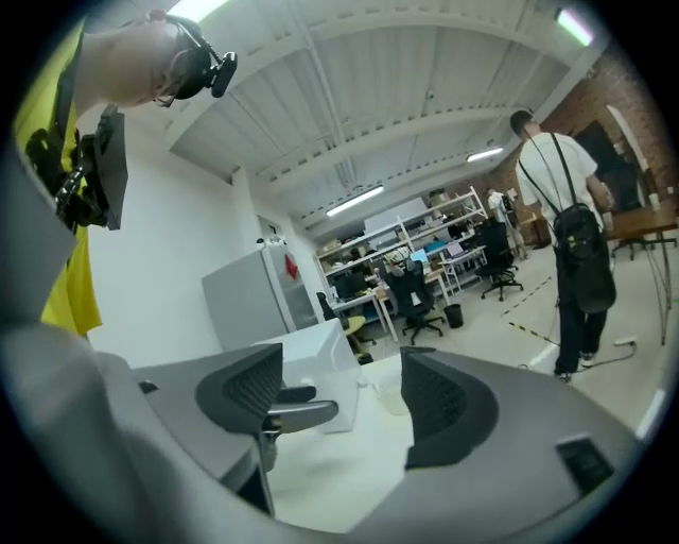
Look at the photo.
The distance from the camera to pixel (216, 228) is 4.1 ft.
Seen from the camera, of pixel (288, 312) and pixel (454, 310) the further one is pixel (454, 310).
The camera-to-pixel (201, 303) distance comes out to 2.9 ft.
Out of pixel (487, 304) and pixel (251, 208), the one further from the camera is pixel (487, 304).
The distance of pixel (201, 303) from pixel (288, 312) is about 2.3 ft.
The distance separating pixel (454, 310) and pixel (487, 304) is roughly 2.4 ft.
